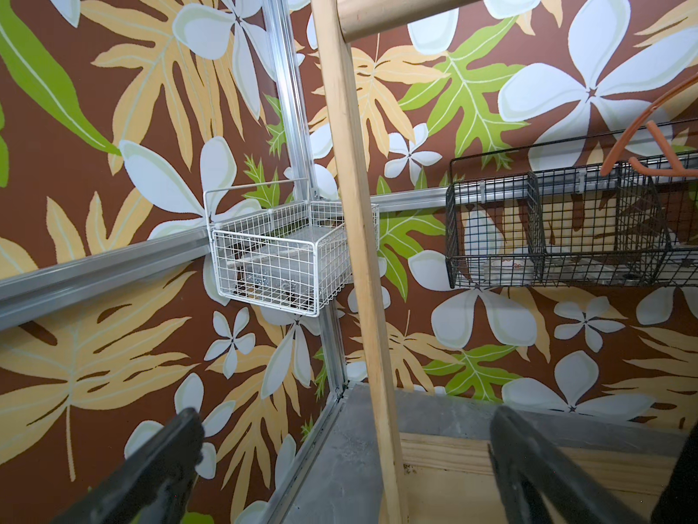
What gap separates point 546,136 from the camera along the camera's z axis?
1.466 ft

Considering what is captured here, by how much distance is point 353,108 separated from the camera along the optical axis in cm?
23.8

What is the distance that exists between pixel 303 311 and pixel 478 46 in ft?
1.475

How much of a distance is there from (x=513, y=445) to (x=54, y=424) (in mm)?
349

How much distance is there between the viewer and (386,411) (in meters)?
0.305

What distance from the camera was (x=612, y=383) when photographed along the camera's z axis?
20.47 inches

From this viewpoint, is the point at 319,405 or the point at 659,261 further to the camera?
the point at 319,405

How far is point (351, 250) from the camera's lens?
0.851 feet

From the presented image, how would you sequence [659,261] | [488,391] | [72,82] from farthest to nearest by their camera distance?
[488,391]
[659,261]
[72,82]

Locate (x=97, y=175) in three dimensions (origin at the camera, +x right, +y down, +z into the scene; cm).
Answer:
(-24.2, -7.8, 27.7)

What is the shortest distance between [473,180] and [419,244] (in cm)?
14.8

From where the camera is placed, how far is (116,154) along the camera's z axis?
294mm

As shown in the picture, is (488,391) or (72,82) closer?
(72,82)

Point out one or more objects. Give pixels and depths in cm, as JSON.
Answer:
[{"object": "wooden rack post", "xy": [359, 227], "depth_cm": 25.1}]

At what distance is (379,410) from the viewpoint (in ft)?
1.003

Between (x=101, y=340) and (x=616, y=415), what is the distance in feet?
2.554

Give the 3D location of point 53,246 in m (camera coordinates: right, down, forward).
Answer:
(-0.253, -0.012, 0.247)

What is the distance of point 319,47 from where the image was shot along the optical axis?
21.8cm
